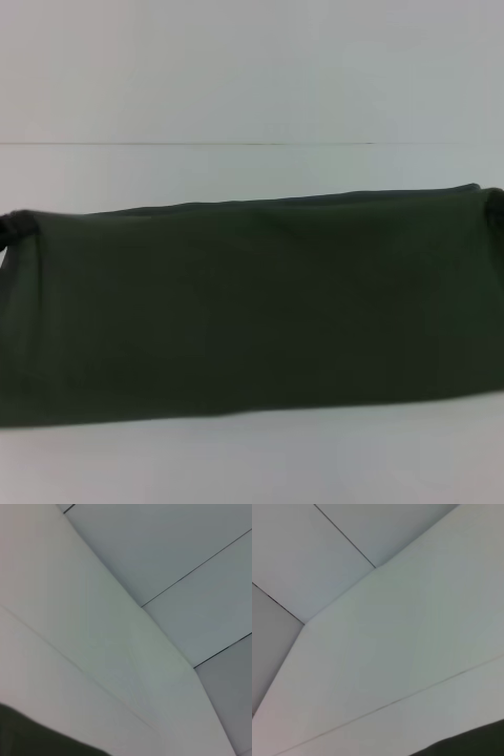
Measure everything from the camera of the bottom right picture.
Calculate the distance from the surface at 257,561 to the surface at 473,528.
73.0 centimeters.
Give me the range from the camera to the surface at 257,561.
107.9 centimeters.
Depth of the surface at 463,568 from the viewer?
57.1 centimeters.
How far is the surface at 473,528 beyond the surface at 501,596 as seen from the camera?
22.0 centimeters.
